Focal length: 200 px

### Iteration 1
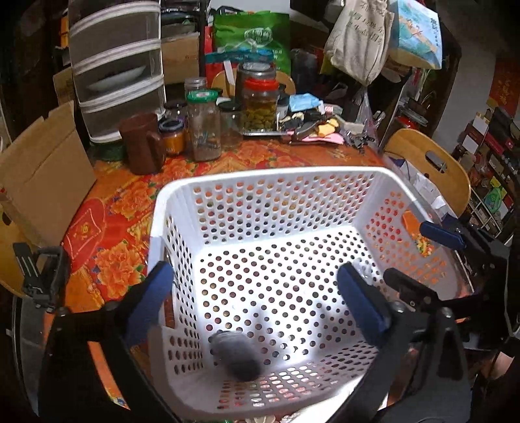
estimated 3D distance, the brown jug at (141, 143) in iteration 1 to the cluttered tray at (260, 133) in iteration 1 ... 29 cm.
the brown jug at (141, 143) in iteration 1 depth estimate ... 33 cm.

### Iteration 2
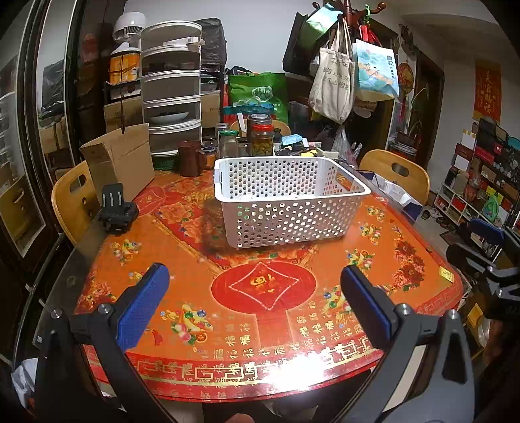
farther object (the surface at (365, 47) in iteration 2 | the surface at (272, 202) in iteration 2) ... The surface at (365, 47) in iteration 2.
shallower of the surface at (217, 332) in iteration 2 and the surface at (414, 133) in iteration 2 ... The surface at (217, 332) in iteration 2.
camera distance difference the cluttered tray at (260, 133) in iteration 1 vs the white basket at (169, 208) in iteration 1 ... 31 cm.
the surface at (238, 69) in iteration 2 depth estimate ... 122 cm.
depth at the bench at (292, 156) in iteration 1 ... 46 cm.
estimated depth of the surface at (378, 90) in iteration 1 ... 70 cm.
